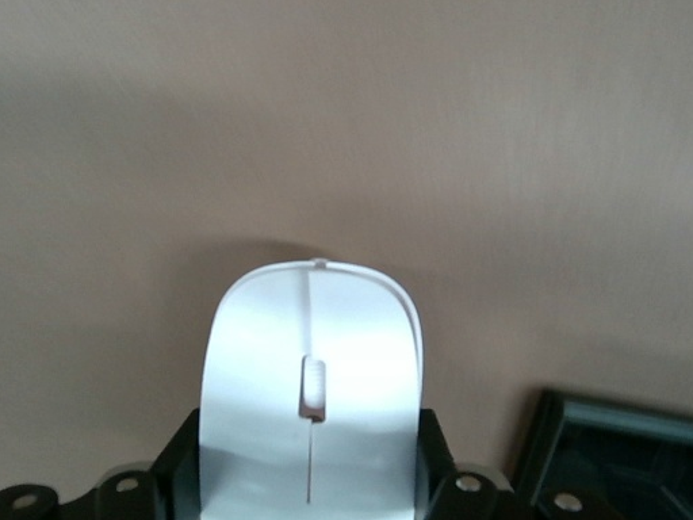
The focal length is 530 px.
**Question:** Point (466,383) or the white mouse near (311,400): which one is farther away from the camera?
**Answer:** Point (466,383).

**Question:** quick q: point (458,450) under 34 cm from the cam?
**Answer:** Yep.

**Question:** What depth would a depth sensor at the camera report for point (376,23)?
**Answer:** 15.5 cm.

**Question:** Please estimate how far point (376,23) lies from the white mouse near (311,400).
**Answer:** 10.9 cm.

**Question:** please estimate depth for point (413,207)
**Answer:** 16.7 cm.

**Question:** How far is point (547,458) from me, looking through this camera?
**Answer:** 17.9 cm.

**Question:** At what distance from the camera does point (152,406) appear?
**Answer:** 17.5 cm.

